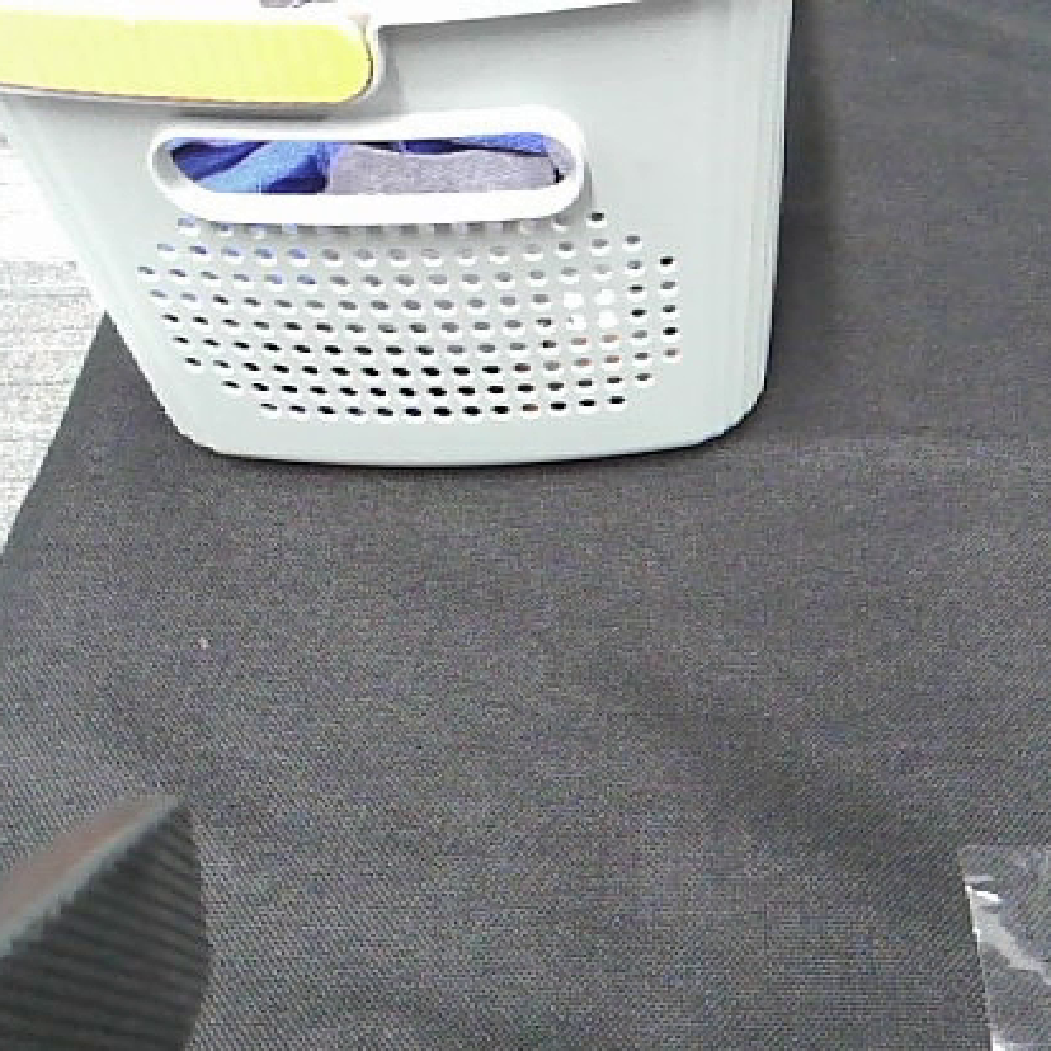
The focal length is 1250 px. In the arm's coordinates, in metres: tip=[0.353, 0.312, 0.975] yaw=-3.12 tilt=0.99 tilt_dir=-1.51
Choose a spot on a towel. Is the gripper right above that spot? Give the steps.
Towel: at (427, 171)
Going straight down, the gripper lands: below the picture
Offset right in the picture ≈ -0.085 m
Offset up in the picture ≈ 0.271 m
Picture right, in the arm's axes = (cos(yaw), sin(yaw)) = (cos(-3.12), sin(-3.12)) = (-1.000, -0.022)
Picture up, in the arm's axes = (-sin(yaw), cos(yaw)) = (0.022, -1.000)
Move = offset right × picture right + offset up × picture up = -0.085 × (-1.000, -0.022) + 0.271 × (0.022, -1.000) = (0.091, -0.269) m
New position = tip + move = (0.353, 0.312) + (0.091, -0.269) = (0.444, 0.043) m
Length of the move = √(0.091² + (-0.269)²) = 0.284 m
Lined up (within 0.02 m)? 0.284 ≥ 0.02, so no
